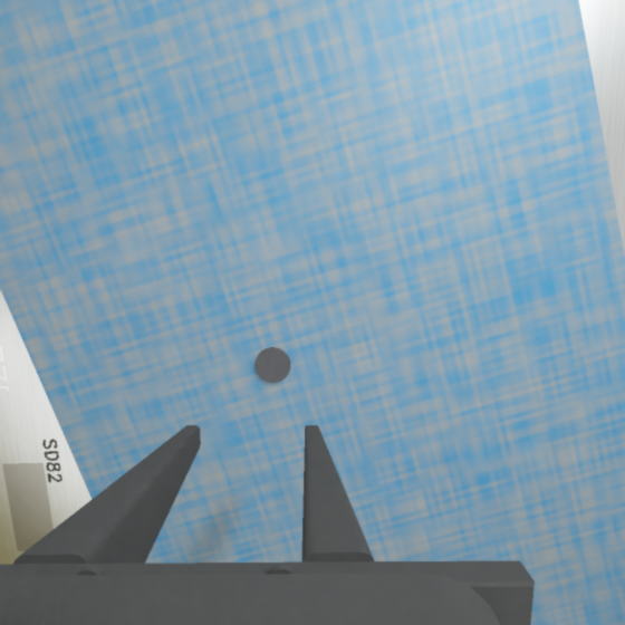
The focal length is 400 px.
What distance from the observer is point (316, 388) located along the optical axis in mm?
235

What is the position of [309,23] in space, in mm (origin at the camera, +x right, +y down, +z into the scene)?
(-1, -145, 203)

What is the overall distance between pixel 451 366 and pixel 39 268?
0.238m

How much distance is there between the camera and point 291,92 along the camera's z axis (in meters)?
0.209

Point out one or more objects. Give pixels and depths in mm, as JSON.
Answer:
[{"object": "coin", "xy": [272, 365], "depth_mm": 231}]

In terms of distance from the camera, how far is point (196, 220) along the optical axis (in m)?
0.220

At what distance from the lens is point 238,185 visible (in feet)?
0.710

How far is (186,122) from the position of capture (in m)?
0.211

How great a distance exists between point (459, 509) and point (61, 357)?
0.253 meters

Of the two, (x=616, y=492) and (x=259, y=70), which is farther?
(x=616, y=492)

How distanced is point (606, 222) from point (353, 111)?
14.9 cm

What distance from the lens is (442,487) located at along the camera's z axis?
0.805ft

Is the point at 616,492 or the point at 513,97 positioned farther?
the point at 616,492

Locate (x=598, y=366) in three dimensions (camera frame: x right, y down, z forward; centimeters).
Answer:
(16.4, 3.1, 23.2)

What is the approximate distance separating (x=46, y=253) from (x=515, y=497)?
307 millimetres

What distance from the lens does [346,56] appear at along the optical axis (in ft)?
0.675

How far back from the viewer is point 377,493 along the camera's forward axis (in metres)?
0.246
